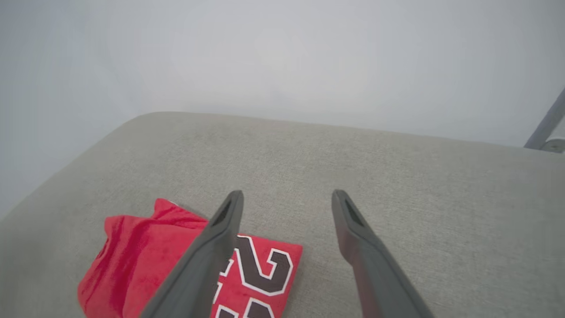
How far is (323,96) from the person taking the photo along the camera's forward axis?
1.844ft

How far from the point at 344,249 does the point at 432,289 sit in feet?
0.616

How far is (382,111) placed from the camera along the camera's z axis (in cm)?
53.0

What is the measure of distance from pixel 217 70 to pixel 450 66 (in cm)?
56.3

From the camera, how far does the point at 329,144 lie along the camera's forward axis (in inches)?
14.93

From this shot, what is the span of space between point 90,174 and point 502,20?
814 mm

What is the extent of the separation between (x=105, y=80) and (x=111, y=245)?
96.7 cm

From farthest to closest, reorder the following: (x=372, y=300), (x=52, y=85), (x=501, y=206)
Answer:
(x=52, y=85)
(x=501, y=206)
(x=372, y=300)

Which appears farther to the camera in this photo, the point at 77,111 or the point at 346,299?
the point at 77,111

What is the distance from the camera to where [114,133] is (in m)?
0.604

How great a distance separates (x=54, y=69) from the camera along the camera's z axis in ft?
2.584

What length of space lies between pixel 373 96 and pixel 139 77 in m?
0.808

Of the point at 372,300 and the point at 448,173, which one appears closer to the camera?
the point at 372,300

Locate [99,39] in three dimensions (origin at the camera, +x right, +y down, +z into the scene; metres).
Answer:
(-0.645, -0.421, 0.745)

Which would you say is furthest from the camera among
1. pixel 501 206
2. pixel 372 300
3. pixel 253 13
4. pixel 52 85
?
pixel 52 85

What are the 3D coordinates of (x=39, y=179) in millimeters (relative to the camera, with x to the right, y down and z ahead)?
(-894, 77, 768)

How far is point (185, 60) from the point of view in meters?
0.661

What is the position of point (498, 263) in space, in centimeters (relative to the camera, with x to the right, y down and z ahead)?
(21.4, 10.4, 20.9)

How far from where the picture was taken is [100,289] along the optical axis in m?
0.203

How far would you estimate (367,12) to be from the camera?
1.337ft

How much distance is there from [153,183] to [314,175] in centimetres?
27.3

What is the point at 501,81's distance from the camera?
397 millimetres

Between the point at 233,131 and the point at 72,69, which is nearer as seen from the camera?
the point at 233,131
